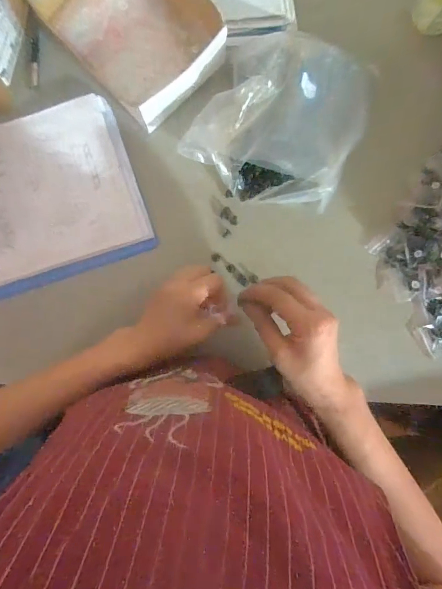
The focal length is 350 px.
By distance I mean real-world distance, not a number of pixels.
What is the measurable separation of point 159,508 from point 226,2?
2.027ft

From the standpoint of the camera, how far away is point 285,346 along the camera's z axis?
34.6cm

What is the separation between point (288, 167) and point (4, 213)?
0.38 metres

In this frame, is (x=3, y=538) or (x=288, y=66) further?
(x=288, y=66)

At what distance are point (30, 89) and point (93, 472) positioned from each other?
0.51m

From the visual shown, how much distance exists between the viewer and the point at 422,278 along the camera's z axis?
0.50 m

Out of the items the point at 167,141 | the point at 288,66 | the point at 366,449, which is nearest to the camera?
the point at 366,449

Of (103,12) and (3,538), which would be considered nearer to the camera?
(3,538)

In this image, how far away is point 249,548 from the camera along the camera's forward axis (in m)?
0.19

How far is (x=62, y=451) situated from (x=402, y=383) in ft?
1.51

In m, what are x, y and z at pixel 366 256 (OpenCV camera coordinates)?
(0.208, -0.055, 0.516)

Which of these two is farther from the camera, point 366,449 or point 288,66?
point 288,66

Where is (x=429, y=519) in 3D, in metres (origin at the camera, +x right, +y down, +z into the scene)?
(0.204, 0.221, 0.355)

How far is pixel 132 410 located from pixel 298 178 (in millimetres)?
364

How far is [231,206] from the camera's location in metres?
0.49

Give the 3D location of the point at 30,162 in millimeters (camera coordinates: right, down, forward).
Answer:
(-260, -179, 461)

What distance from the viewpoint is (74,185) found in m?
0.46

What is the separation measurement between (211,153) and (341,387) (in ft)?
1.05

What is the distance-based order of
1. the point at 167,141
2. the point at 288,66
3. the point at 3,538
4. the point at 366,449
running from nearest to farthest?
the point at 3,538 → the point at 366,449 → the point at 288,66 → the point at 167,141

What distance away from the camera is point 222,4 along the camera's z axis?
49.7 centimetres

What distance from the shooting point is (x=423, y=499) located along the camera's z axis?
0.37 metres

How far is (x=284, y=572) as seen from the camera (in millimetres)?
180

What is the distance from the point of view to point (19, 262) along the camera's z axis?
445mm
